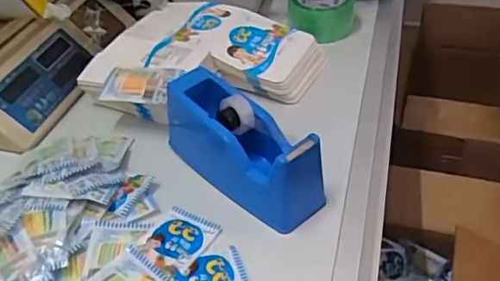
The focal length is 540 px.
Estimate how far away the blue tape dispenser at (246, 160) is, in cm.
59.4
